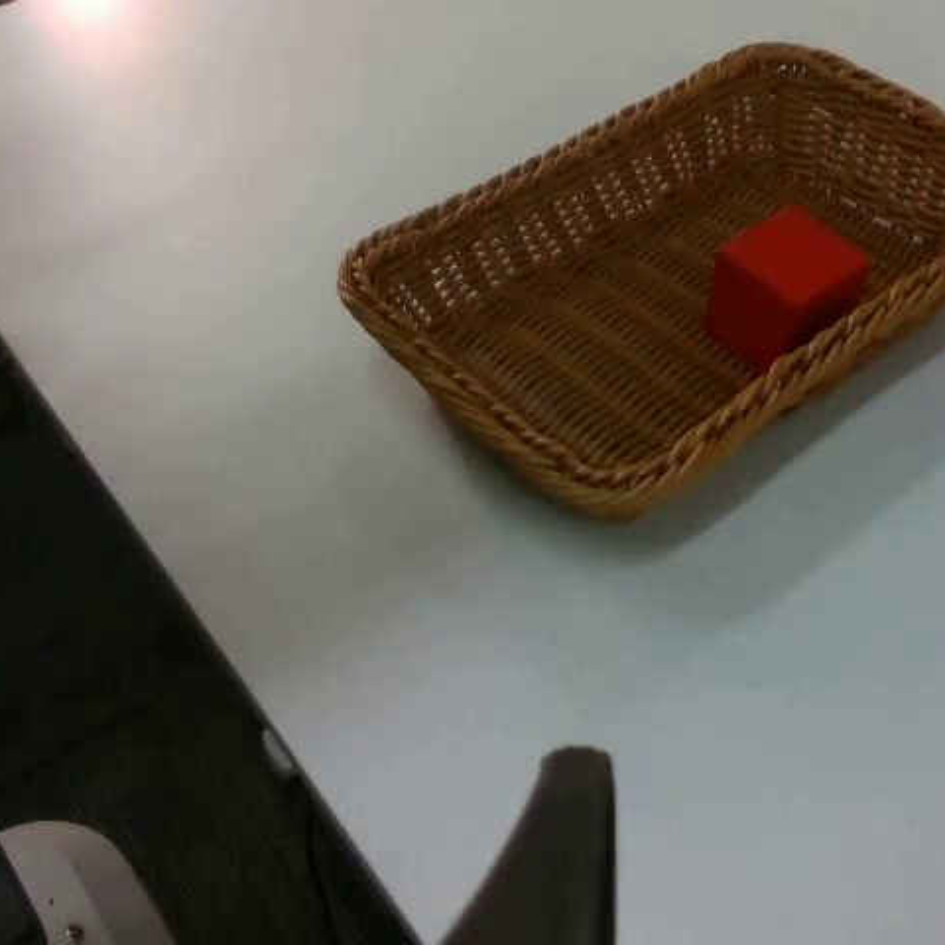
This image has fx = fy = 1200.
**What's the grasp width for the red block at [788, 276] (cm)? Just the number.**
7.0

**Looking at this photo, what's the depth of the red block at [788, 276] (cm)? Just the number.**
51.1

**How distant is the red block at [788, 276] from the basket at [538, 300] (cm)? Just the number.**
13.4

